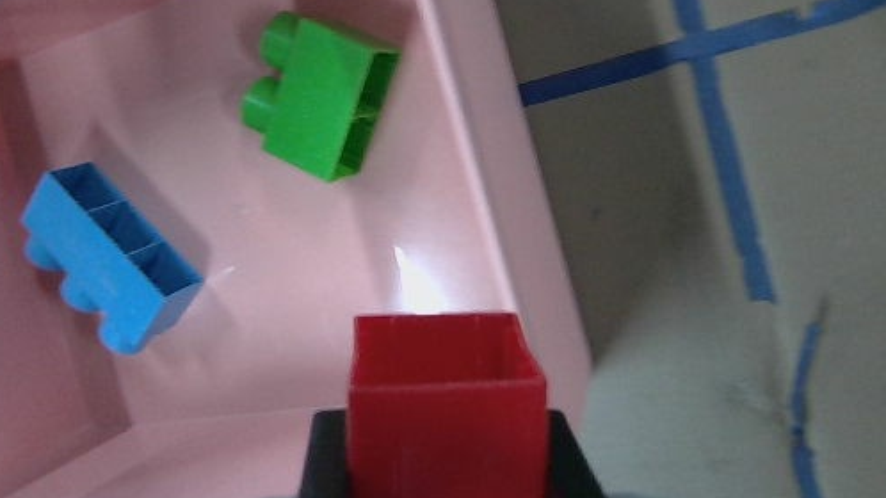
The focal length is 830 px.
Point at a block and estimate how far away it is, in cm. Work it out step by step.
Position in the image: (127, 276)
Endpoints: (36, 189), (168, 326)
Size in the image = sqrt((168 - 36)^2 + (326 - 189)^2) = 190 px
Physical size: about 9.9 cm
Depth = focal length * physical size / size in the image = 830 * 9.9 / 190 = 43.2 cm
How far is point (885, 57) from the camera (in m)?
0.30
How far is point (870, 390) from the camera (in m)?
0.32
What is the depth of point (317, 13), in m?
0.39
